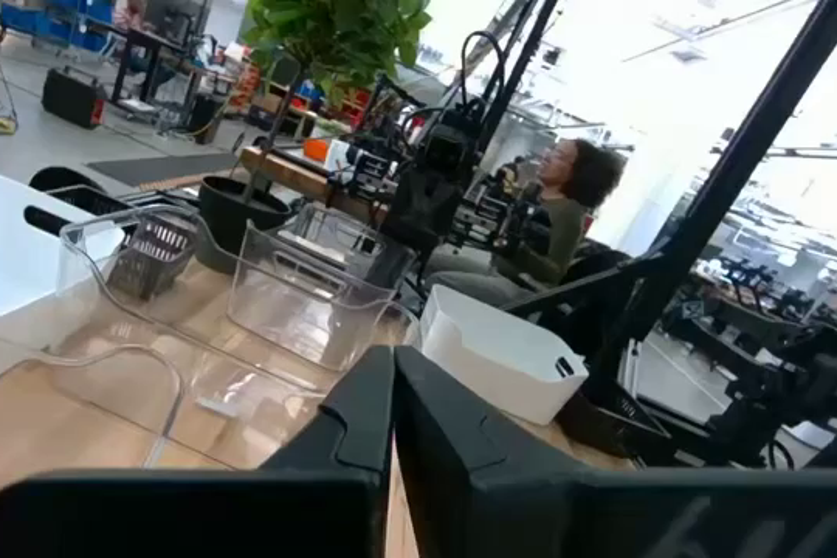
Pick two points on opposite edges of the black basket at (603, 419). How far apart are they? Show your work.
Physical size ≈ 12.6 cm
Edge pixels: (575, 393), (648, 460)
Size in pixels = √((648 - 575)² + (460 - 393)²) = 99 px
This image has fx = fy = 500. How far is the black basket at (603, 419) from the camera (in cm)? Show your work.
Distance = focal length × physical size / size in pixels = 500 × 12.6 / 99 = 63.6 cm
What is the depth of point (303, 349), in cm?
55.6
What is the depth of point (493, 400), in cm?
61.7
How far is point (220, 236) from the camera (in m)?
0.644
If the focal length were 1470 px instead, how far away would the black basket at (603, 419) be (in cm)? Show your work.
Distance = focal length × physical size / size in pixels = 1470 × 12.6 / 99 = 187.1 cm
